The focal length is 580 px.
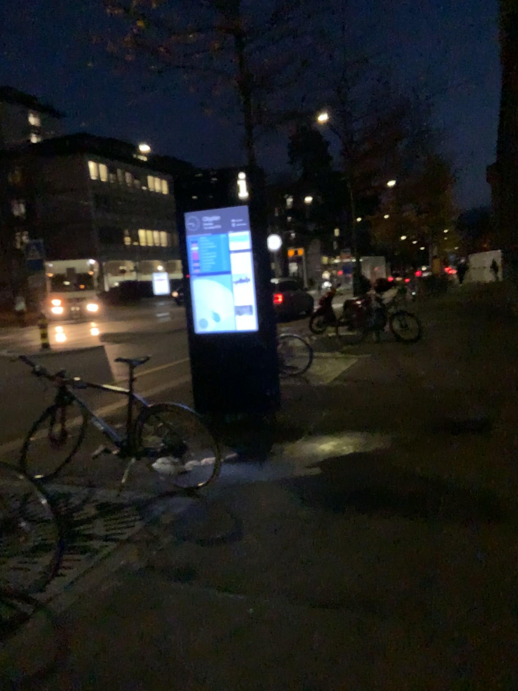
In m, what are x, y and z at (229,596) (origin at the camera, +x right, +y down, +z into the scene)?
(-0.13, 1.20, 2.69)

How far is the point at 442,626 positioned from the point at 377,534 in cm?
87

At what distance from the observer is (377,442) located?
4.95 m

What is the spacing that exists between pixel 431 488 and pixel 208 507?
150cm

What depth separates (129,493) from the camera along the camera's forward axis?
13.2 ft

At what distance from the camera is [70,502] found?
3.91 metres

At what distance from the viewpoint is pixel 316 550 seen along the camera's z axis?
122 inches

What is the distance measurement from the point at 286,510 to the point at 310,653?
1.40m

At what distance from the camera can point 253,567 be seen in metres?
2.96

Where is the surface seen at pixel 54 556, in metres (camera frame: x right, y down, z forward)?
(-1.12, 1.20, 3.18)

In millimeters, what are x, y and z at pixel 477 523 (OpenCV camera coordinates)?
(1268, 1072, 3342)

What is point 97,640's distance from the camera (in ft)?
7.97

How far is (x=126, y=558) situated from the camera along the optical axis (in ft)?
10.2

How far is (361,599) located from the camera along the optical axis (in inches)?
103

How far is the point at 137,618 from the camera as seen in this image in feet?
8.40
